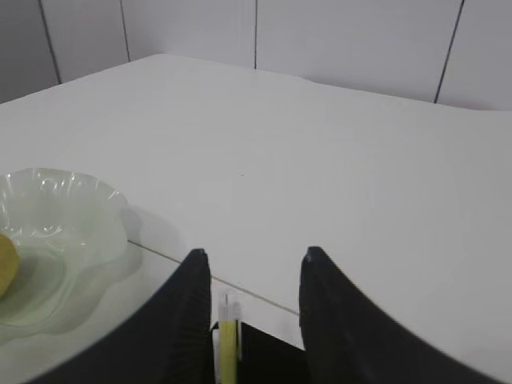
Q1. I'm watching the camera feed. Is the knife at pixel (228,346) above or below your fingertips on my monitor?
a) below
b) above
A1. a)

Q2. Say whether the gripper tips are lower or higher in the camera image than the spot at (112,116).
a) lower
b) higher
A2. a)

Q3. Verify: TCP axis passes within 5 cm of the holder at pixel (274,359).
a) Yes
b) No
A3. b)

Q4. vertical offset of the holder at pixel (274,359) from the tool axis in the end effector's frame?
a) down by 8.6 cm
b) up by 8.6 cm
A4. a)

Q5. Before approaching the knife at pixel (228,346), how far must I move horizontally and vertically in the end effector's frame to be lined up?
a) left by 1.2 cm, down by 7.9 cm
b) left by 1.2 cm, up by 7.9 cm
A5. a)

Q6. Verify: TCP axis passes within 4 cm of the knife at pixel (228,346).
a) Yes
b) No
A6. b)

